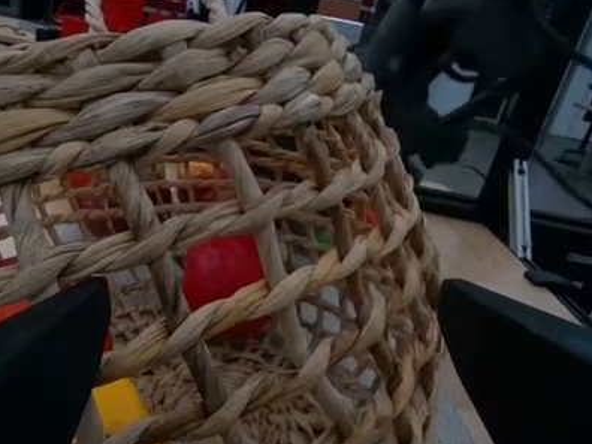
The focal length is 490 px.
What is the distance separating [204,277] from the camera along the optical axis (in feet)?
1.091

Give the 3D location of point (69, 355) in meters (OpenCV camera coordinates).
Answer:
(-0.040, 0.024, 0.081)

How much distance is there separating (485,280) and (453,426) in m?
0.293

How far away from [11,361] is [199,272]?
0.273 meters

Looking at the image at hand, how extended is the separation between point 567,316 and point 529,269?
4.48 inches

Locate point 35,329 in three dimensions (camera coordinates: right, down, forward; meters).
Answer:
(-0.041, 0.017, 0.072)

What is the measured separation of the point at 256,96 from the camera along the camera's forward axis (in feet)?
0.425

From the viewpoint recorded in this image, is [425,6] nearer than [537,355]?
No

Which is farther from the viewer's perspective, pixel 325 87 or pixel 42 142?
pixel 325 87

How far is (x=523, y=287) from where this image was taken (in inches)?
24.76

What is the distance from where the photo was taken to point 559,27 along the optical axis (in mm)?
720

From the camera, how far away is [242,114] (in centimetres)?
12.4

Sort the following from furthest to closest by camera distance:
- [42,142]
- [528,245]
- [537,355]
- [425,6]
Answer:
[528,245] → [425,6] → [42,142] → [537,355]

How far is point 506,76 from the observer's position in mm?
346

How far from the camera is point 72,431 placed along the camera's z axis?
3.31 inches

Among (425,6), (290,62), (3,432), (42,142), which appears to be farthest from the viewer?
(425,6)

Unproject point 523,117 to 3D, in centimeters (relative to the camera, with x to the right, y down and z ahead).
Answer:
(33.7, -15.7, 76.4)

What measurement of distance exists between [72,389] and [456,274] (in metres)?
0.584

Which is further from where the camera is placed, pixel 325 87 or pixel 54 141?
pixel 325 87

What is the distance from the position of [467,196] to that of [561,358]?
818mm

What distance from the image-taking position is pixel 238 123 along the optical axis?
0.404 ft

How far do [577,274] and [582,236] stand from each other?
0.062 meters

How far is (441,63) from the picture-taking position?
36.6 cm
